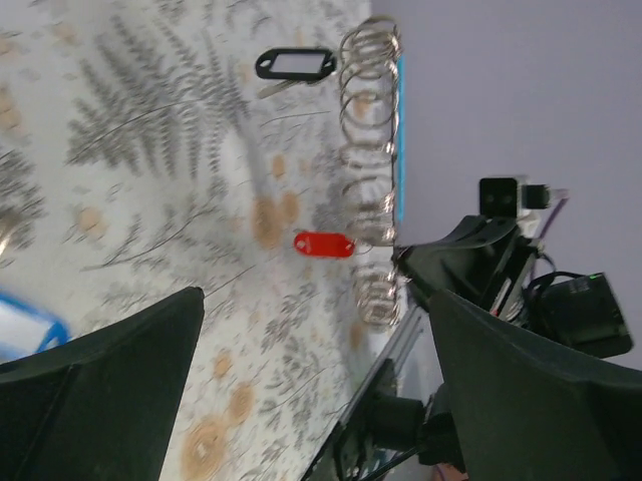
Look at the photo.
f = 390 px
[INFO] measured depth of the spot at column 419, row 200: 70.6 cm
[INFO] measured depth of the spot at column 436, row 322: 14.1 cm
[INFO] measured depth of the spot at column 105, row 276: 19.9 cm
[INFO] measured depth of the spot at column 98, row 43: 20.1 cm
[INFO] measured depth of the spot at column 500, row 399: 9.2 cm
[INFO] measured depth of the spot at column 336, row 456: 40.8 cm
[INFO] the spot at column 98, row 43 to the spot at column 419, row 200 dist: 58.3 cm
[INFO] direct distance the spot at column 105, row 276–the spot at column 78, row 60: 10.8 cm
